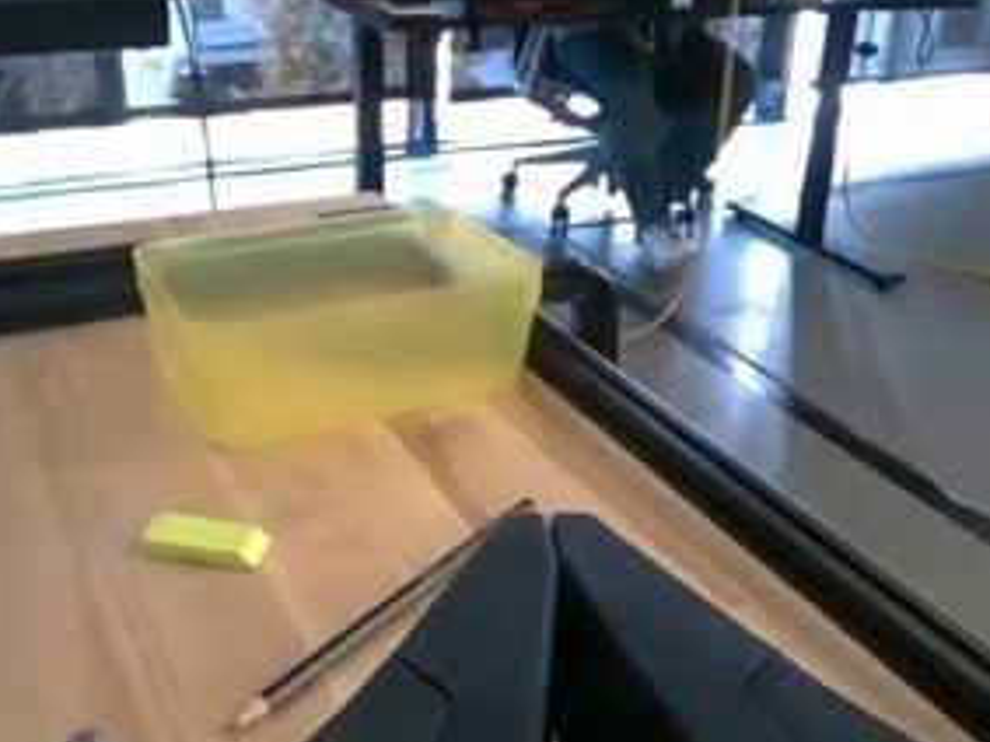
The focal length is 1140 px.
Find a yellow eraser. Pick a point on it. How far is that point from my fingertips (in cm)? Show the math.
Where the fingertips would meet: at (564, 558), depth ≈ 10.9 cm
Yellow eraser: at (208, 540), depth ≈ 45.5 cm
Forward = object depth - fingertip depth = 45.5 - 10.9 = 34.6 cm
Right of the fingertips ≈ -10.9 cm
Down from the fingertips ≈ 5.2 cm
Distance = √(forward² + right² + down²) = √(34.6² + (-10.9)² + 5.2²) = 36.6 cm
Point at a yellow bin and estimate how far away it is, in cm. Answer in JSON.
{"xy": [341, 323], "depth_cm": 52.8}
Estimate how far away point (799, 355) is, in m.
2.705
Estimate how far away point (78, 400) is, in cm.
57.7
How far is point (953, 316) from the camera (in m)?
2.916
